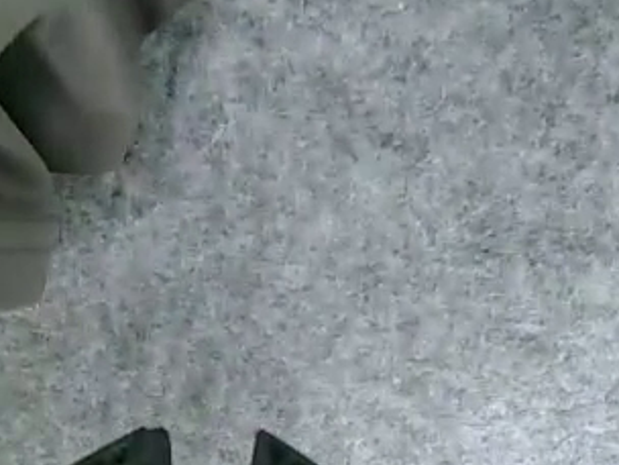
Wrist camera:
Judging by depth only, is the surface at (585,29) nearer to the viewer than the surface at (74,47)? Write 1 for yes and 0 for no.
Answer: 0
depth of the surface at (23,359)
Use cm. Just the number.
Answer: 21.8
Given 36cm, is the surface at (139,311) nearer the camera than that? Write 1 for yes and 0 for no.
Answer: 1
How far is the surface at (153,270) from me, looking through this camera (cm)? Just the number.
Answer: 21.1
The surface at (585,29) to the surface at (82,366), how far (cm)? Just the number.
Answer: 13.5
